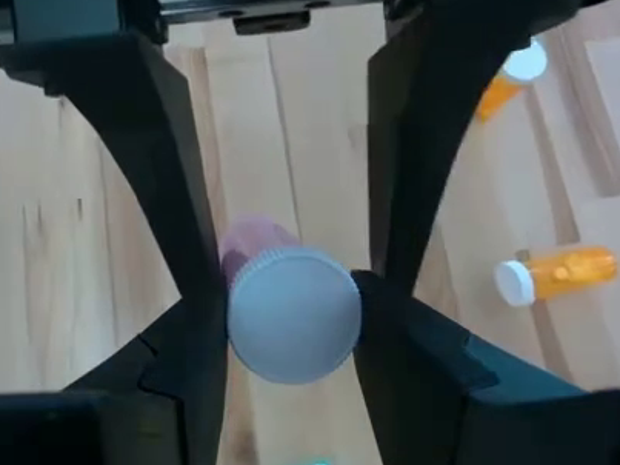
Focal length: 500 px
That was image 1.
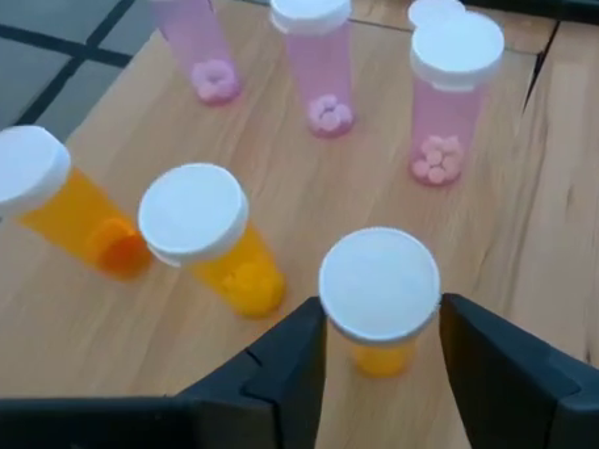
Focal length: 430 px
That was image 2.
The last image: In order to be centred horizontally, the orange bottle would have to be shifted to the right.
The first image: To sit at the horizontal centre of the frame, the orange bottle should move left.
